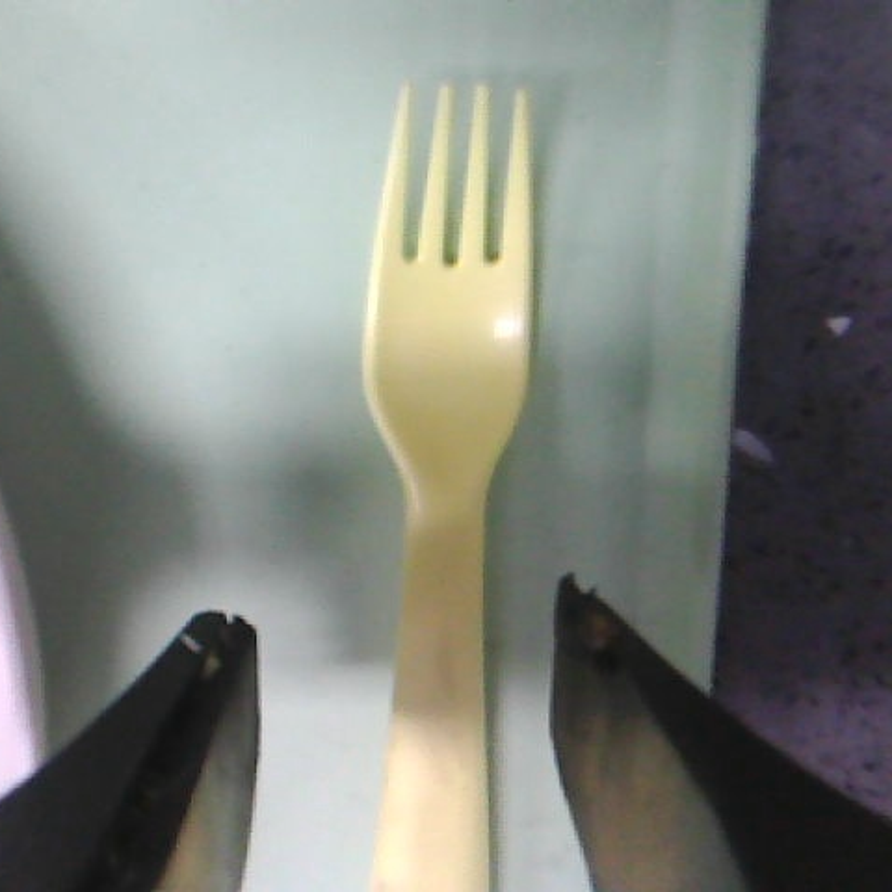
[request] How far back from the lens is the fork located at column 448, row 316?
[reply] 14 cm
[request] lateral/vertical alignment correction for the fork located at column 448, row 316
[reply] right by 1 cm, up by 4 cm
